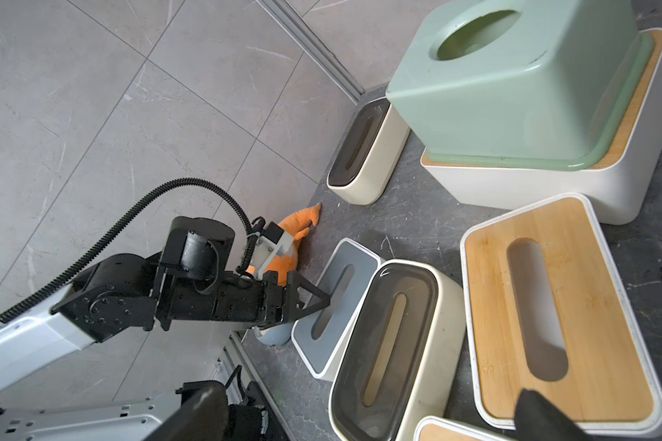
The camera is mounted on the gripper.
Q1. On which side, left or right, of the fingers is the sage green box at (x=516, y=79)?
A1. Right

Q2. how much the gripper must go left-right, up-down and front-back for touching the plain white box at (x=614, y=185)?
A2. 19.2 centimetres to the right / 1.1 centimetres up / 17.1 centimetres forward

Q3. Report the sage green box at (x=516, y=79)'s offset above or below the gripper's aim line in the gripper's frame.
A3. 8.3 centimetres up

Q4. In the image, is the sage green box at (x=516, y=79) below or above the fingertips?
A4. Above

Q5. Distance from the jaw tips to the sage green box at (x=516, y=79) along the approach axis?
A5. 16.1 centimetres

